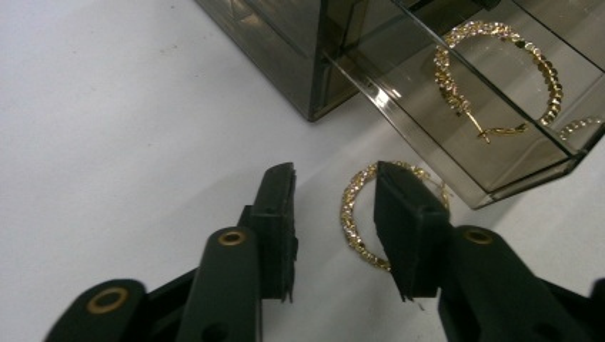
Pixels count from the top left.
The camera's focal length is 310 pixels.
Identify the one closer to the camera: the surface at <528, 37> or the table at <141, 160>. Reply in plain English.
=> Between the surface at <528, 37> and the table at <141, 160>, the one closer to the camera is the table at <141, 160>.
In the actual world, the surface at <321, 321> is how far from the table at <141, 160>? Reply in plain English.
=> Measured in 3D, the distance from the surface at <321, 321> to the table at <141, 160> is 9.2 centimetres.
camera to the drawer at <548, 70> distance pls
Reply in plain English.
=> The range from the camera to the drawer at <548, 70> is 10.5 centimetres.
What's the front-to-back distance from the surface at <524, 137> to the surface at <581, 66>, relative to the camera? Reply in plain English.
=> Relative to the camera, the surface at <581, 66> is deeper than the surface at <524, 137> by 9.0 centimetres.
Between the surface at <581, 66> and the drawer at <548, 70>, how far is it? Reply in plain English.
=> The 3D distance between the drawer at <548, 70> and the surface at <581, 66> comes to 8.1 centimetres.
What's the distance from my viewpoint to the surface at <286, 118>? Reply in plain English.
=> The distance between the lens and the surface at <286, 118> is 13.5 centimetres.
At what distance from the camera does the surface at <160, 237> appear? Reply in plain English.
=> The surface at <160, 237> is at a depth of 11.2 centimetres.
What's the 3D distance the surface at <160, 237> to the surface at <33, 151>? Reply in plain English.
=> Measured in 3D, the distance from the surface at <160, 237> to the surface at <33, 151> is 6.6 centimetres.
